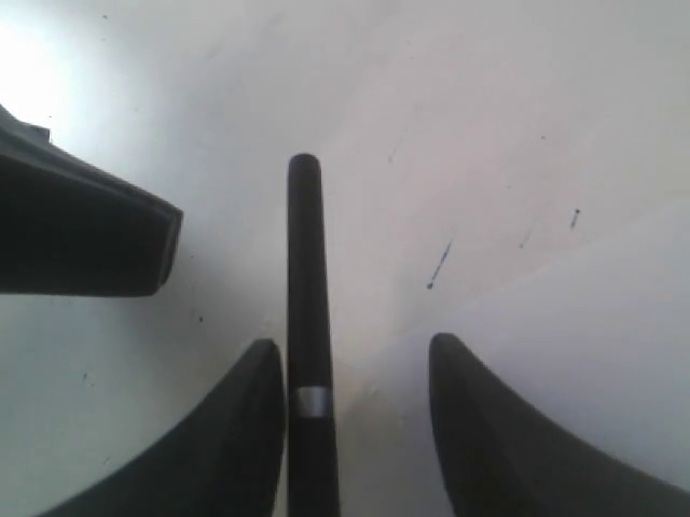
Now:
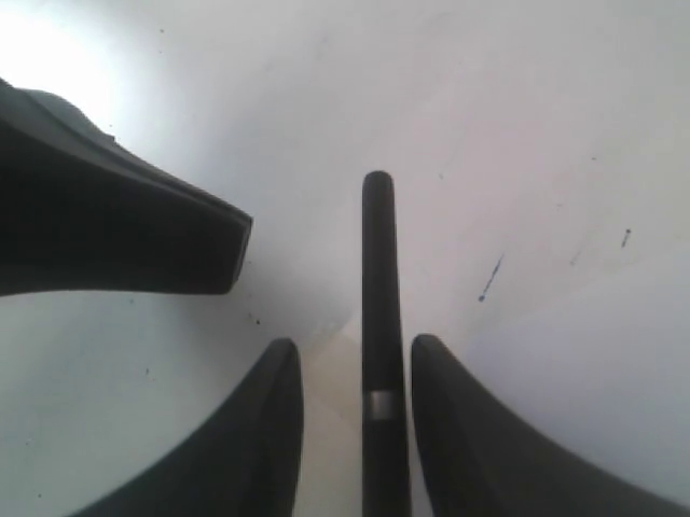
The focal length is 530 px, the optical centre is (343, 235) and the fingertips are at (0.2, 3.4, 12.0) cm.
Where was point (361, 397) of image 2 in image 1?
[287, 394]
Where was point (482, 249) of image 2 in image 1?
[430, 234]
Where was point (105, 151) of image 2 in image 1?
[13, 138]
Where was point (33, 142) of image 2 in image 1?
out of view
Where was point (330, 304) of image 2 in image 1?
[275, 298]
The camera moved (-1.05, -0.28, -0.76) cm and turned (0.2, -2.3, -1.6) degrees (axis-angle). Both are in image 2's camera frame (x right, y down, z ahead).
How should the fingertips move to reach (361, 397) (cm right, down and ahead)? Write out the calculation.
Match in image 1: (287, 394)
Lens distortion: small
Corrected for the turn = (287, 394) rotated by (-0.2, 2.3, 1.6) degrees = (304, 394)
Disparity in x = 304 - 361 = -57 px
Pixels from centre = 304 - 343 = -39 px
Depth = (focal length × move right - pixels from centre × move ahead) / disparity = (530 × (-1.05) - (-39) × (-0.76)) / (-57) = (-556.5 - 29.64) / (-57) = -586.14 / (-57) = 10.3 cm
Right of the camera = (x - centre x) × depth / focal length = (361 - 343) × 10.3 / 530 = 0.3 cm
Down from the camera = (y - centre y) × depth / focal length = (397 - 235) × 10.3 / 530 = 3.1 cm
Offset = (right, down, depth) - fingertips = (0.3, 3.1, 10.3) - (0.2, 3.4, 12.0) = (0.1, -0.3, -1.7) cm
Between the fingers? yes
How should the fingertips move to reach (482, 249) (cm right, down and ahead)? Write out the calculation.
Match in image 1: (430, 234)
Lens distortion: small
Corrected for the turn = (430, 234) rotated by (-0.2, 2.3, 1.6) degrees = (452, 239)
Disparity in x = 452 - 482 = -30 px
Pixels from centre = 452 - 343 = 109 px
Depth = (focal length × move right - pixels from centre × move ahead) / disparity = (530 × (-1.05) - 109 × (-0.76)) / (-30) = (-556.5 - (-82.84)) / (-30) = -473.66 / (-30) = 15.8 cm
Right of the camera = (x - centre x) × depth / focal length = (482 - 343) × 15.8 / 530 = 4.1 cm
Down from the camera = (y - centre y) × depth / focal length = (249 - 235) × 15.8 / 530 = 0.4 cm
Offset = (right, down, depth) - fingertips = (4.1, 0.4, 15.8) - (0.2, 3.4, 12.0) = (3.9, -3.0, 3.8) cm
Between the fingers? no
